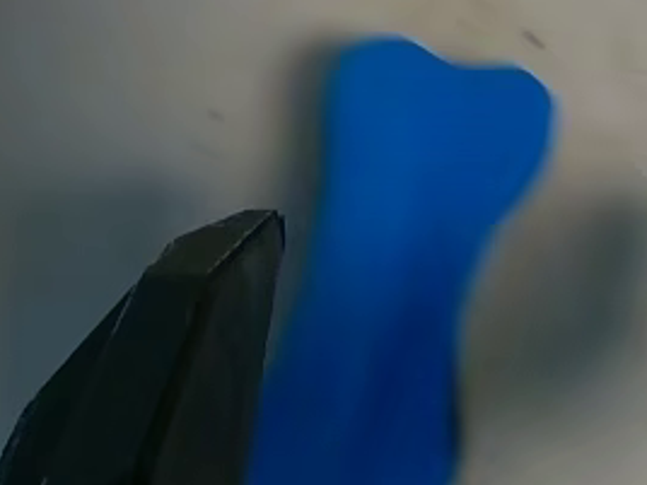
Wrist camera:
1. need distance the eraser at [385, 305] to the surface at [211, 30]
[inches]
~2.0 in
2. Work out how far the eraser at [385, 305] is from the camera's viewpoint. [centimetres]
Somewhere near 13.4 cm.
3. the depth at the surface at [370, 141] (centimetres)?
The surface at [370, 141] sits about 13.5 cm away.
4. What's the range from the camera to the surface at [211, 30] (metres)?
It's about 0.148 m away.
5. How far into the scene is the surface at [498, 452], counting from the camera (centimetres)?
Looks like 13.5 cm.
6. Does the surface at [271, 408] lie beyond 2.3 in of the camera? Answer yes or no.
yes
